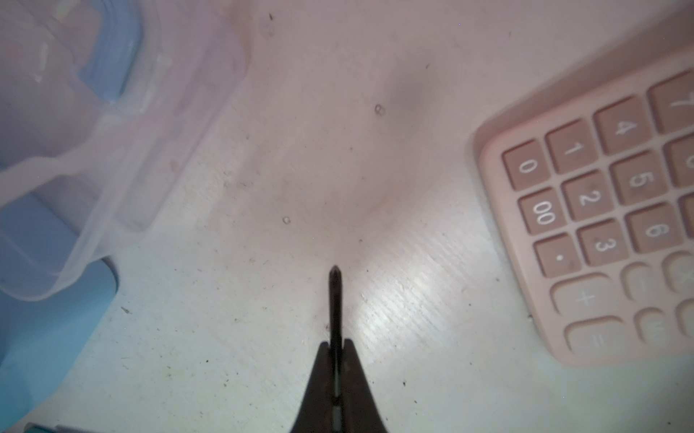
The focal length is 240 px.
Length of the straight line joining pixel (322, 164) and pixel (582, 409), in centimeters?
19.6 centimeters
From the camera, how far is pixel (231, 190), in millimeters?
148 millimeters
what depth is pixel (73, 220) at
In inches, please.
6.6 inches
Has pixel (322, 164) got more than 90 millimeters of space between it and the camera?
Yes
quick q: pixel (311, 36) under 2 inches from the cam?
No
